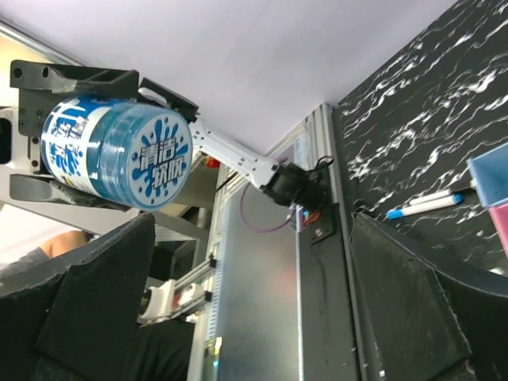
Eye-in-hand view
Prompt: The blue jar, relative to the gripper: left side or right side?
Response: left

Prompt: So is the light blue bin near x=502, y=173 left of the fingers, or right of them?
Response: right

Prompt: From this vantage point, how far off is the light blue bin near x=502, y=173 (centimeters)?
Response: 44.1

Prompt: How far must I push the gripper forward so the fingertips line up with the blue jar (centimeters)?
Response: 4.7

